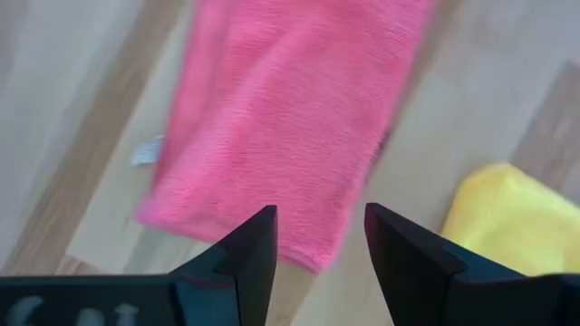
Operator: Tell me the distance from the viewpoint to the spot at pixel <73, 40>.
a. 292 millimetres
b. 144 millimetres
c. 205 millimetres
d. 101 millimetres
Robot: c
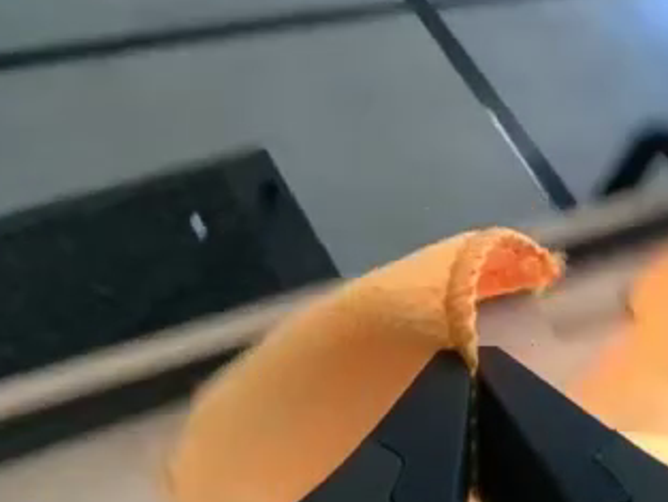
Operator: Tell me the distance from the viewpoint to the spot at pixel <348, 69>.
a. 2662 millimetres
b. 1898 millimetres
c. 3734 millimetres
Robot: b
